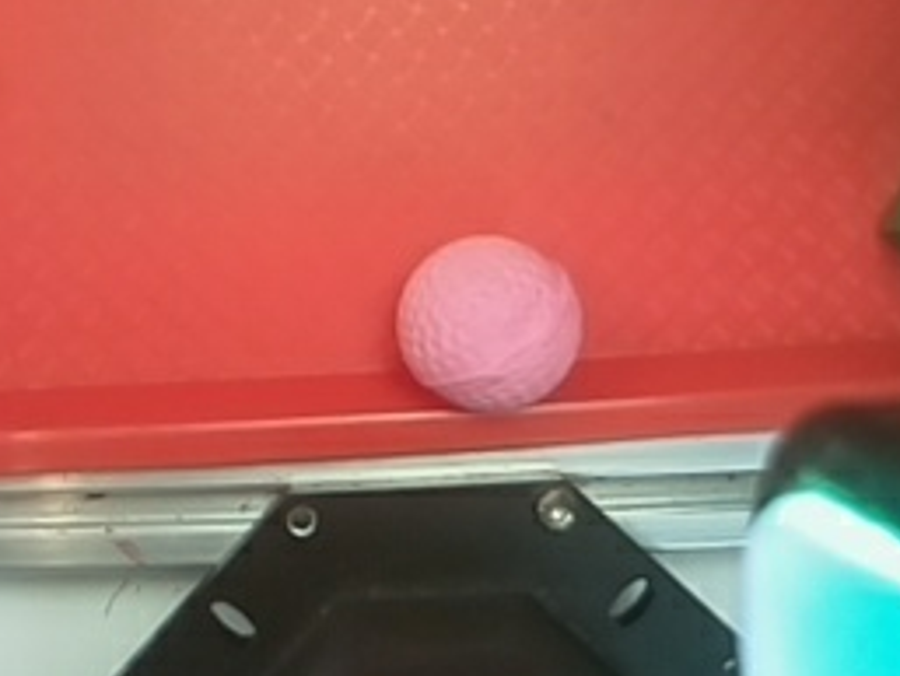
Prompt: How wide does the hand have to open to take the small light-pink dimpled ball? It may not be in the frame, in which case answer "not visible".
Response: 4.1 centimeters.

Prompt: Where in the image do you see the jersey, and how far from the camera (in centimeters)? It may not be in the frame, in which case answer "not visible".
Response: not visible

